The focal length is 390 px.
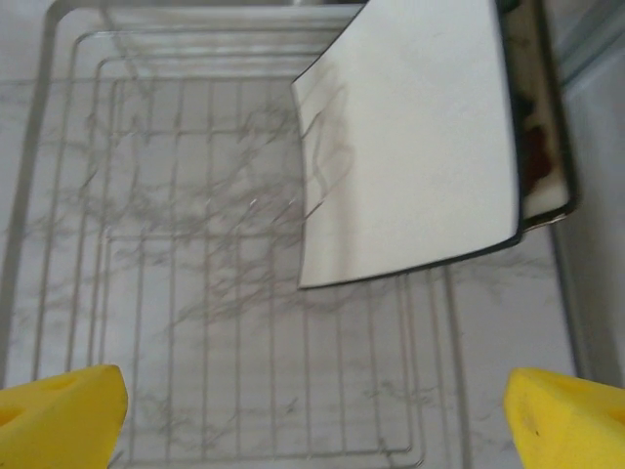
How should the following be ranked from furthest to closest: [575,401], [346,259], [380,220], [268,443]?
1. [268,443]
2. [346,259]
3. [380,220]
4. [575,401]

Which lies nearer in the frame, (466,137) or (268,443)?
(466,137)

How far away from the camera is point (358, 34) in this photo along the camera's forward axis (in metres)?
0.31

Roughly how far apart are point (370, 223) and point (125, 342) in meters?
0.26

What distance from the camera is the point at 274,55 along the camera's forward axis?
38.8 cm

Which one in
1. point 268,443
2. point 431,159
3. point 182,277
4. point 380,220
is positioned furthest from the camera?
point 182,277

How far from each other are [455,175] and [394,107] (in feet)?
0.28

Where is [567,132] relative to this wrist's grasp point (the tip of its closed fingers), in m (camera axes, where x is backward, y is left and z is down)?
(-0.086, -0.120, -0.086)

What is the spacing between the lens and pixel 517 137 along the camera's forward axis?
18.0 cm

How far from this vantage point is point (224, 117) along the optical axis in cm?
41.5

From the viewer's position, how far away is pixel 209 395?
1.166 feet

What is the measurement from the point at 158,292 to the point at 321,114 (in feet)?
0.76

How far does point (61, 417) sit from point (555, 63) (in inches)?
9.38

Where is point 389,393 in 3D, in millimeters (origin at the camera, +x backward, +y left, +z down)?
(-360, -72, 146)

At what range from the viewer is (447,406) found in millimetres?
359

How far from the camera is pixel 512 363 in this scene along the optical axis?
14.53 inches

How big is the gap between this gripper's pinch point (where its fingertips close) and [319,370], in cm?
28.4

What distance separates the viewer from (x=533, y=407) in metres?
0.08

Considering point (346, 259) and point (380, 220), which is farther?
point (346, 259)

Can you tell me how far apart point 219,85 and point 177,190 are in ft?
0.40

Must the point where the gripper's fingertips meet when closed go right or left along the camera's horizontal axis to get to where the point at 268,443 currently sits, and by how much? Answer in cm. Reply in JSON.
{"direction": "left", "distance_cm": 4.1}

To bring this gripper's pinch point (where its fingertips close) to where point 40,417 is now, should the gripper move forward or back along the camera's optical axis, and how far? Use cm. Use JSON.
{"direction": "back", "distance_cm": 2.6}

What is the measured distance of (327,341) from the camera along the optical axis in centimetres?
36.9

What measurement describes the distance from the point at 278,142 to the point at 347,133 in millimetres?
113

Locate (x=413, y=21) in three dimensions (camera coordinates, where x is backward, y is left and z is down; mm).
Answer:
(-255, -68, -145)

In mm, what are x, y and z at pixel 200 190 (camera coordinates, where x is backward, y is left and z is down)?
(-398, 116, -49)

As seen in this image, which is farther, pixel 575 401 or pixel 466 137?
pixel 466 137
